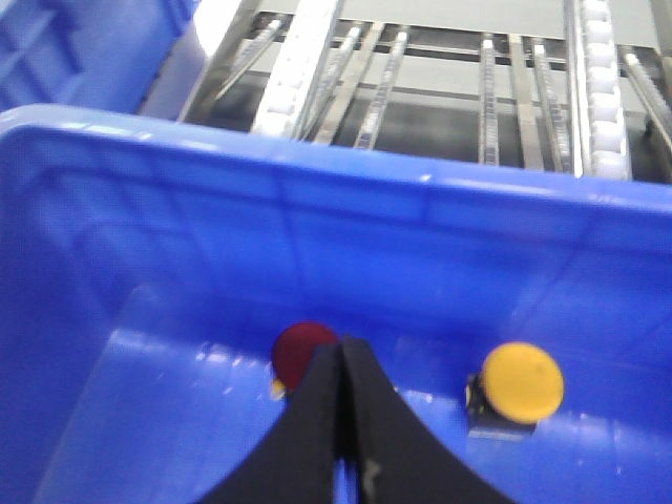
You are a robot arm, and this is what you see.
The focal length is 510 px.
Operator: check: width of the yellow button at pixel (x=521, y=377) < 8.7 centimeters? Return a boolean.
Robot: True
